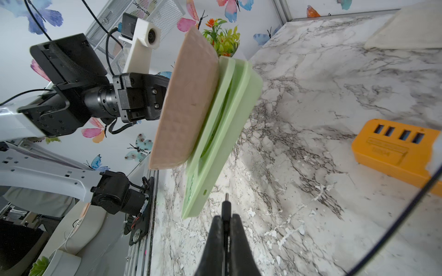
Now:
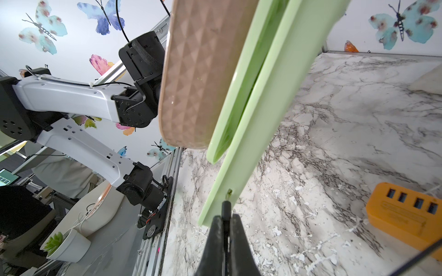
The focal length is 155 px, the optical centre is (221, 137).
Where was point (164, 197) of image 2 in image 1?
[146, 199]
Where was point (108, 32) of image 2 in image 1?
[44, 30]
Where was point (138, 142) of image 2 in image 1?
[112, 147]
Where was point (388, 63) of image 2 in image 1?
[346, 23]
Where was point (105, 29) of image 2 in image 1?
[40, 27]
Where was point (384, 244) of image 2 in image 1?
[344, 207]
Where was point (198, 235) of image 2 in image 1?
[181, 230]
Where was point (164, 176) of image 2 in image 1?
[144, 178]
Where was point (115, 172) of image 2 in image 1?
[80, 188]
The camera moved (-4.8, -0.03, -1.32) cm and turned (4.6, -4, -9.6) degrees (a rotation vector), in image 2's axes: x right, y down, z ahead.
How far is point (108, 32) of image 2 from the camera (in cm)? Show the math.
Same point in image 1: (44, 30)
Lens distortion: small, but non-square pixels can throw off triangulation
Depth by eye ~ 54.4 cm
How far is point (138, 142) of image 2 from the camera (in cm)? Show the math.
Same point in image 1: (112, 147)
Lens distortion: small
With the camera's turn undone = (112, 147) rotated by (-4.6, 4, 9.6) degrees = (126, 142)
Parallax in x = 126 - 138 = -12 px
Pixels from centre = 126 - 221 = -95 px
Depth = (focal length * move right - pixels from centre * move ahead) / parallax = (155 * (-4.8) - (-95) * (-1.32)) / (-12) = (-744 - 125.4) / (-12) = -869.4 / (-12) = 72.5 cm
